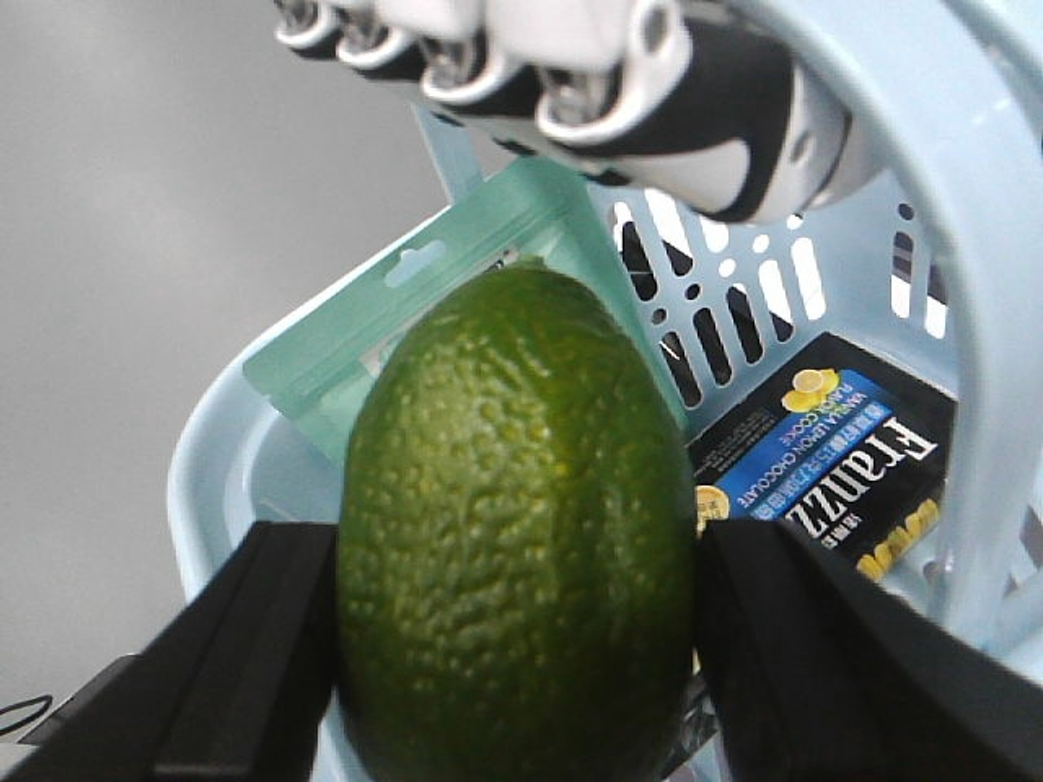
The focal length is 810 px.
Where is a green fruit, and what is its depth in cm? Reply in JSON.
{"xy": [515, 554], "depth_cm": 10.2}
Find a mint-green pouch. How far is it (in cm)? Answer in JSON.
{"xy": [316, 370], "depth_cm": 30.8}
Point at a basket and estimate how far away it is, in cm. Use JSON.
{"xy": [903, 237], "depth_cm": 36.5}
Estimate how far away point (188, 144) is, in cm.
137.3
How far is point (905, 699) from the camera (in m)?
0.075
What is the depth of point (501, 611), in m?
0.101
